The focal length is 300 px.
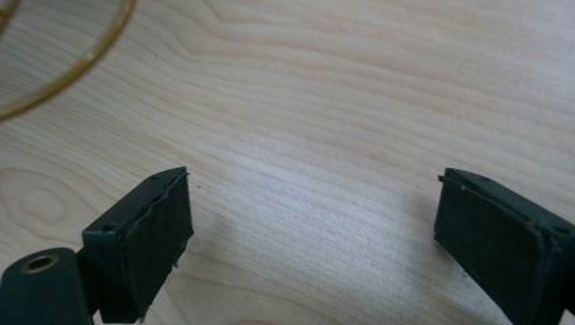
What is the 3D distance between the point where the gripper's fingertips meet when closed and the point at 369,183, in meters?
0.023

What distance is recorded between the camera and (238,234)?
4.37 inches

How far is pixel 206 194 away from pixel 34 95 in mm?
107

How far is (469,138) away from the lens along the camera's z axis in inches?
4.60

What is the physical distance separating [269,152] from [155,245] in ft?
0.207

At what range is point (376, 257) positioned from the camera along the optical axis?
103 millimetres

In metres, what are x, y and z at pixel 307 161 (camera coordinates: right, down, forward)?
(0.008, 0.000, 0.120)

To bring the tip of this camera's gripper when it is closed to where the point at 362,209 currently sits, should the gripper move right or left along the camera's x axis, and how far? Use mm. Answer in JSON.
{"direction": "right", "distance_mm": 20}

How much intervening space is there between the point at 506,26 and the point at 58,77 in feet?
0.717

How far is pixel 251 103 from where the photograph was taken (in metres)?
0.133

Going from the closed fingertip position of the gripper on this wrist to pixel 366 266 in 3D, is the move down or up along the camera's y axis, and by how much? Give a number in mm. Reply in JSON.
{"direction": "down", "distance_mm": 30}

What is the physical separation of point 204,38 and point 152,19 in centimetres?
3.6

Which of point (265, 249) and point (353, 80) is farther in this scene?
point (353, 80)

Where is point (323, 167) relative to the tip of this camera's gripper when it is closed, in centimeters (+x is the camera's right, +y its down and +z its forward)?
(0.6, -0.5, 0.6)

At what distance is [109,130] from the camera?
0.135m

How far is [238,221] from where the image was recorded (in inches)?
4.45

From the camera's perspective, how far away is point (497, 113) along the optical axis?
0.120 metres

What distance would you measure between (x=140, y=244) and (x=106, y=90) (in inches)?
4.43

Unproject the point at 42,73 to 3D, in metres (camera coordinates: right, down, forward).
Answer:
(-0.128, -0.046, 0.153)

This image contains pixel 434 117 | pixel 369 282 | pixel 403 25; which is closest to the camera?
pixel 369 282

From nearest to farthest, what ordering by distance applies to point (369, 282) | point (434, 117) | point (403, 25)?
point (369, 282) → point (434, 117) → point (403, 25)

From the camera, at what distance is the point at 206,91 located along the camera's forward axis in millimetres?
138

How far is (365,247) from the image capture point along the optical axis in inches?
4.14

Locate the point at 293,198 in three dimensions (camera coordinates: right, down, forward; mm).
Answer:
(3, 14, 114)

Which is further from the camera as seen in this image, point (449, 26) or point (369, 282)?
point (449, 26)

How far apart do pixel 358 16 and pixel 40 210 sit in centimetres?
17.0
